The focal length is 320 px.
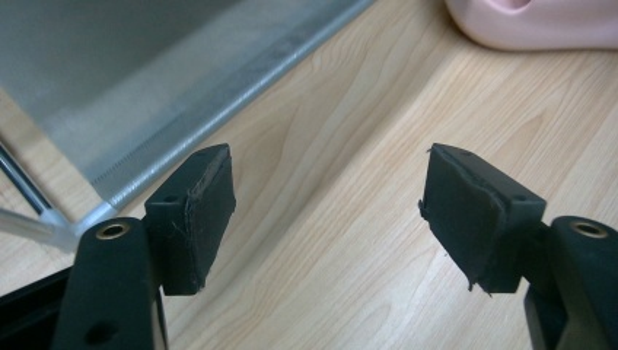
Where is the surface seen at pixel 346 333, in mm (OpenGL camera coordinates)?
(21, -90, -180)

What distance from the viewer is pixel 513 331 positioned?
0.187m

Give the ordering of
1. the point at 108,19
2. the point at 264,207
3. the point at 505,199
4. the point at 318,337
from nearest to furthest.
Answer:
the point at 505,199 < the point at 318,337 < the point at 264,207 < the point at 108,19

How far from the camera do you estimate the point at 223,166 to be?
100mm

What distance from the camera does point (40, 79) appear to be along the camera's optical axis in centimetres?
22.6

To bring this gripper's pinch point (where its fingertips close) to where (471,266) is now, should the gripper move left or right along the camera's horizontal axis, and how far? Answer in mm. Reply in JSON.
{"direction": "right", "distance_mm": 38}

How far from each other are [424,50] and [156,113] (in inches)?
8.56

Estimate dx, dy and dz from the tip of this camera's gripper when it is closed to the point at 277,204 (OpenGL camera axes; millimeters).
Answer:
(-25, -24, -98)

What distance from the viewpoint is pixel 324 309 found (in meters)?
0.184

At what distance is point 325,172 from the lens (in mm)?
216

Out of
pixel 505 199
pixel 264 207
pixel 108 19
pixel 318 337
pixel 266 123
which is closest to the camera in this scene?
pixel 505 199

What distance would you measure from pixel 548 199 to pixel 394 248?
120mm

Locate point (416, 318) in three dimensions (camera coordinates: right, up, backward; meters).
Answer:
(0.063, -0.085, -0.186)

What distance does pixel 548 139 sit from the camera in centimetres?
23.9

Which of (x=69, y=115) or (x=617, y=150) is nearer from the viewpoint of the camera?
(x=69, y=115)

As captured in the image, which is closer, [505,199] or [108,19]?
[505,199]

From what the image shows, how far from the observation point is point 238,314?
0.591 ft

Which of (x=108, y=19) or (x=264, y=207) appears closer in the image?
(x=264, y=207)

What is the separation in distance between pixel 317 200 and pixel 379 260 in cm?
5.4

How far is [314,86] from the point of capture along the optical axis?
0.242 meters

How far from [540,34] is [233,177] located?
0.263 metres

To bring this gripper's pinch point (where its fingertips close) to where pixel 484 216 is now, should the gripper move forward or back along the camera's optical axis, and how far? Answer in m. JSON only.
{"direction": "back", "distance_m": 0.029}

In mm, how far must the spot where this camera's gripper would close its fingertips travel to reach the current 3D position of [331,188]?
106

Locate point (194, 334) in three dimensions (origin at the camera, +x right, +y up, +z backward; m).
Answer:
(-0.064, -0.089, -0.175)

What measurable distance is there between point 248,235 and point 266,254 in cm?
1.6

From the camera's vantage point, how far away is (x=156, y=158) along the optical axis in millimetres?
210

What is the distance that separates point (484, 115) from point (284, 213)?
0.561ft
